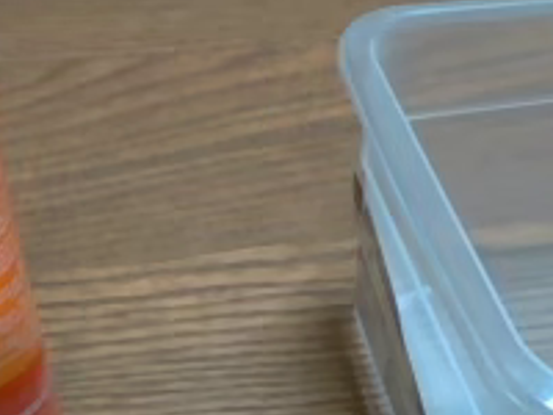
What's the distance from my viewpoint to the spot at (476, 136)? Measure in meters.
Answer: 0.272
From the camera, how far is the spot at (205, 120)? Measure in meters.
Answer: 0.360
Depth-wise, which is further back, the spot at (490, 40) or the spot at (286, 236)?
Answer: spot at (286, 236)
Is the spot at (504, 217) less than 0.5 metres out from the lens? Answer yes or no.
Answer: Yes
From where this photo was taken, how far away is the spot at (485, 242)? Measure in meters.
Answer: 0.304
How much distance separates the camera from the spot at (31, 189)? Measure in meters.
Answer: 0.327
